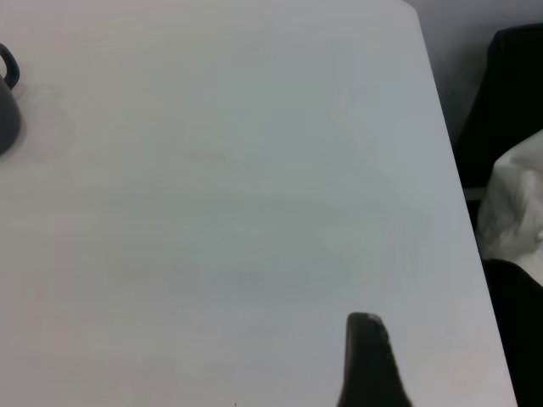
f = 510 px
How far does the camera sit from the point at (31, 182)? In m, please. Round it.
roughly 0.53 m
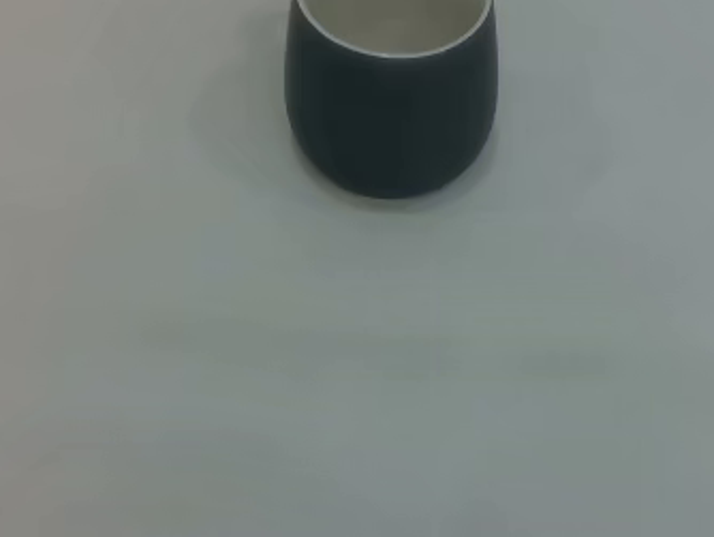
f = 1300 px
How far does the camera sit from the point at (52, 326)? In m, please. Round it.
roughly 0.55 m
